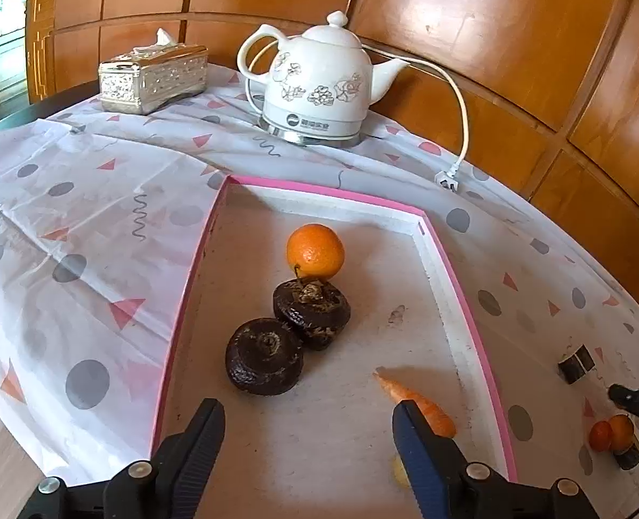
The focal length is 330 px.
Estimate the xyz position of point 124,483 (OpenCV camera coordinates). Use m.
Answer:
(-0.048, 0.052, 0.055)

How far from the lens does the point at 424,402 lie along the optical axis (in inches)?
6.66

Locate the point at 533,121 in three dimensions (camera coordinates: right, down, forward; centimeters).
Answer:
(33.6, -23.7, 41.3)

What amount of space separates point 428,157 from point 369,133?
102 millimetres

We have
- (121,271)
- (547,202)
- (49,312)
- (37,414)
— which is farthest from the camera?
(547,202)

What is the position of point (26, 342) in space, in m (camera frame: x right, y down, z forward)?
(-0.194, 0.044, 0.149)

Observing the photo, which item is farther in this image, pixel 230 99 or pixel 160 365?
pixel 230 99

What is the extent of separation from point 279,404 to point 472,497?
0.413 feet

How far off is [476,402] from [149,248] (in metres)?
0.261

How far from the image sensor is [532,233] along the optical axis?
427 mm

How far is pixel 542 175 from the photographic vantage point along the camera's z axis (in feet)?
1.460

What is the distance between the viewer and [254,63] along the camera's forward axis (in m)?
0.528

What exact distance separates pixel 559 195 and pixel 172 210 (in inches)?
22.20

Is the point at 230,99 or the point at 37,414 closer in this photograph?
the point at 37,414

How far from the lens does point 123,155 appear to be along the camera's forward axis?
1.089 ft

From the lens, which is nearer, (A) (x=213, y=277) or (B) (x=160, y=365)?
(B) (x=160, y=365)

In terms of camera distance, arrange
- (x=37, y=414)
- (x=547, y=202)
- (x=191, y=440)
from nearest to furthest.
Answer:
1. (x=191, y=440)
2. (x=37, y=414)
3. (x=547, y=202)

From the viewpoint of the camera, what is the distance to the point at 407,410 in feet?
0.324

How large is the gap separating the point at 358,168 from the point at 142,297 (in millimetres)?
290

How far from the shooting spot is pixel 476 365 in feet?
0.635

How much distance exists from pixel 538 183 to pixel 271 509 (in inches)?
22.55

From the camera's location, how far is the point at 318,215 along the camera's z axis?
11.93 inches

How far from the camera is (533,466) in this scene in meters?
0.169
